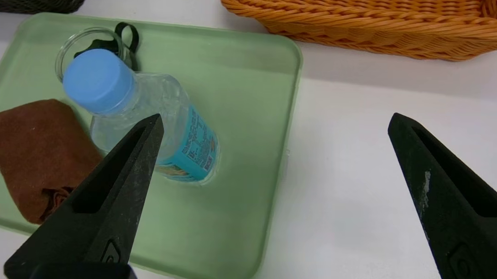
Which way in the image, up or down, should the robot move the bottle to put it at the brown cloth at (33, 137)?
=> Down
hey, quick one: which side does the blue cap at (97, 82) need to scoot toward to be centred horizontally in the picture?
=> Right
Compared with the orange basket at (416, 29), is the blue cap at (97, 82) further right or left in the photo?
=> Left
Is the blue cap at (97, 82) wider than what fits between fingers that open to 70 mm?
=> No
